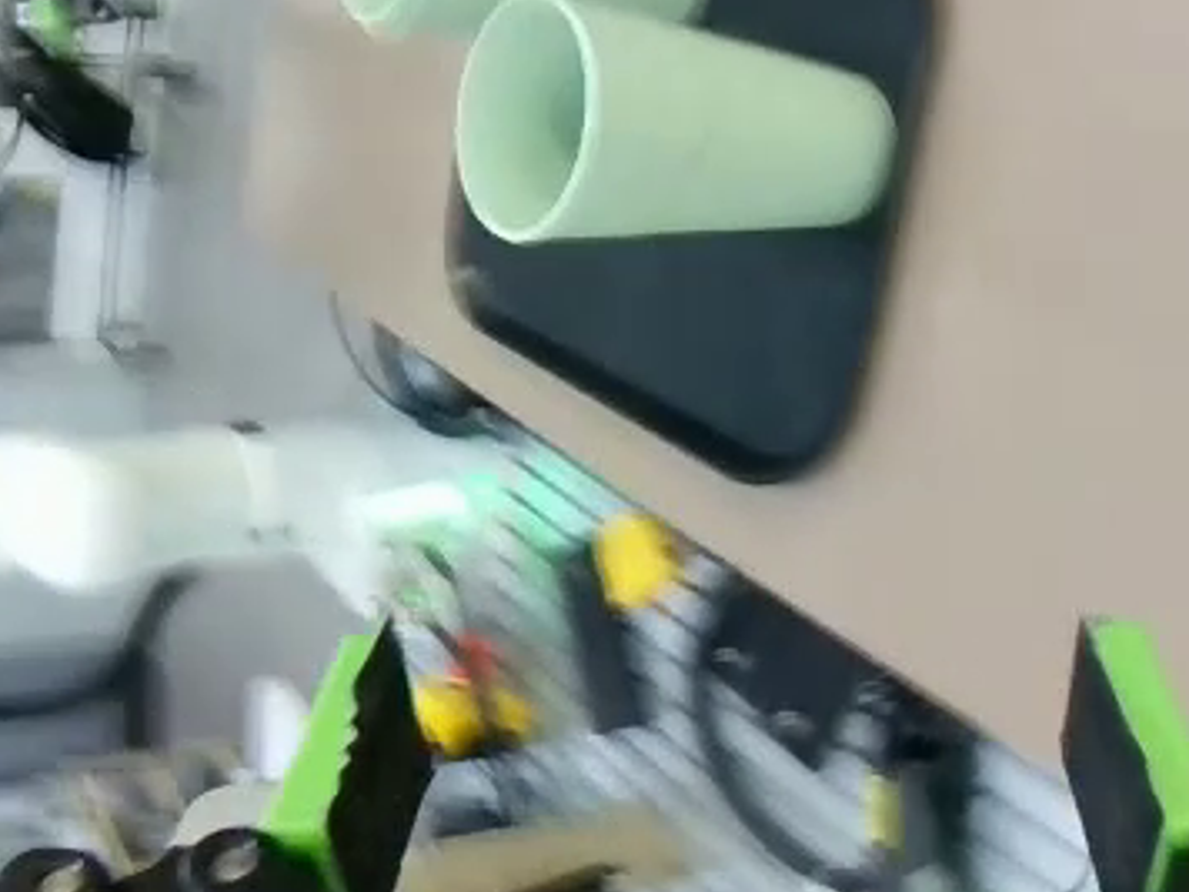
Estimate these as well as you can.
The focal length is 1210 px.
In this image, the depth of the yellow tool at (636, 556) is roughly 82.5 centimeters.
